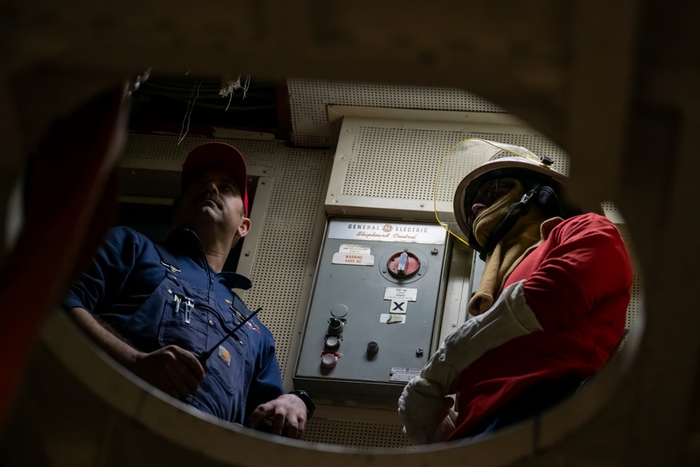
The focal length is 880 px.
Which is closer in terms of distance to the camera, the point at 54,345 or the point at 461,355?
the point at 54,345

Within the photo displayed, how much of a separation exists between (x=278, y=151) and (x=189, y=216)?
4.76 feet

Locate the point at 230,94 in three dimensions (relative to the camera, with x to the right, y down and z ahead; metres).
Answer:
(-0.79, -0.92, 5.83)

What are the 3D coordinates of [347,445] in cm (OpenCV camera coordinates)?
(-1, 113, 464)

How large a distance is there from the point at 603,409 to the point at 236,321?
221 cm

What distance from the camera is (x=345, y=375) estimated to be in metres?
4.60

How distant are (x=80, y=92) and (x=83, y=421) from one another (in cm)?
102

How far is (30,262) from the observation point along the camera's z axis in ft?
5.71

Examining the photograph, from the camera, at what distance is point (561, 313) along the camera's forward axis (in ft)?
10.4

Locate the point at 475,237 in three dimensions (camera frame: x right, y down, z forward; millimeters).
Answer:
(609, 20, 4229)

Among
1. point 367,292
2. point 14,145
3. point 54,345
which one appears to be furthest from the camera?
point 367,292

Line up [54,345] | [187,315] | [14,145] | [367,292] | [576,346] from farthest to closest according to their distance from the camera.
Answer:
[367,292] → [187,315] → [576,346] → [54,345] → [14,145]

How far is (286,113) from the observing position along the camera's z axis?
584 cm

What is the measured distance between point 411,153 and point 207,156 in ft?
4.46

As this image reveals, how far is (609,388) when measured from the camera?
7.42 feet

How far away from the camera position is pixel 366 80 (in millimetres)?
1870

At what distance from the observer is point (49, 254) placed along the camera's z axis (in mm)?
1728

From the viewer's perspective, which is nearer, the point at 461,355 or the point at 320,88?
the point at 461,355

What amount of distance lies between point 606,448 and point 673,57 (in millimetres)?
1104

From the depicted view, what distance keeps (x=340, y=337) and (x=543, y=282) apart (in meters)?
1.75

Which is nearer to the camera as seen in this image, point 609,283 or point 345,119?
point 609,283

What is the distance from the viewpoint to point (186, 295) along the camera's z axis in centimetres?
390

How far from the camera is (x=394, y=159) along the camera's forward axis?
5527mm
